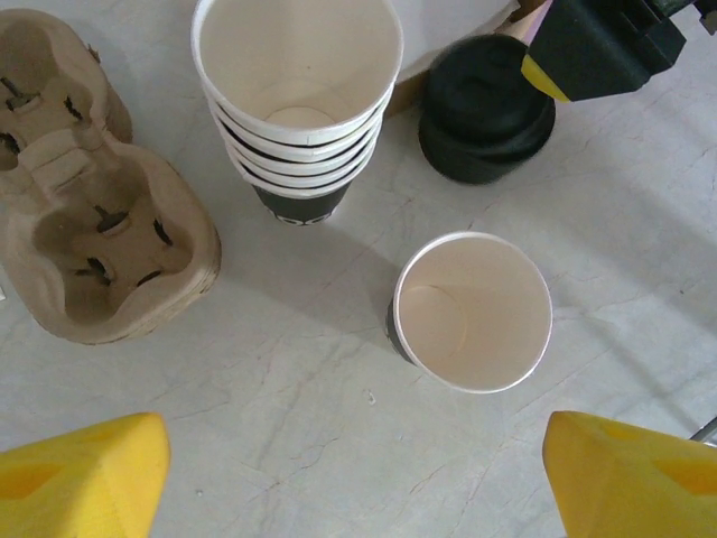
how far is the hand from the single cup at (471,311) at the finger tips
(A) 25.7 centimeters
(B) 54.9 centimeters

(A) 25.7 centimeters

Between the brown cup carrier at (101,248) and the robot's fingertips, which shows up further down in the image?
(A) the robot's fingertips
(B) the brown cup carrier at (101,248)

(A) the robot's fingertips

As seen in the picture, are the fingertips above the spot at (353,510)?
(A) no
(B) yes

(B) yes

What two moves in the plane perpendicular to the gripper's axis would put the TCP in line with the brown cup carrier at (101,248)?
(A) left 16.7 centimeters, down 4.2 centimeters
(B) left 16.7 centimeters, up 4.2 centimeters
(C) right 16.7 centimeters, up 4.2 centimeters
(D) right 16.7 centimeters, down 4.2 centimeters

(A) left 16.7 centimeters, down 4.2 centimeters

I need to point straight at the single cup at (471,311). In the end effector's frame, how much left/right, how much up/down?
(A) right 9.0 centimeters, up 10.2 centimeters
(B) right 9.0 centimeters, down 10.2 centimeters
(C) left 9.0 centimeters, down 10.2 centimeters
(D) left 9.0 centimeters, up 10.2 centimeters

(B) right 9.0 centimeters, down 10.2 centimeters

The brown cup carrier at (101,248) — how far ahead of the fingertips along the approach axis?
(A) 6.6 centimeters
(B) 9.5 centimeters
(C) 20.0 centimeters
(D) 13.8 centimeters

(C) 20.0 centimeters

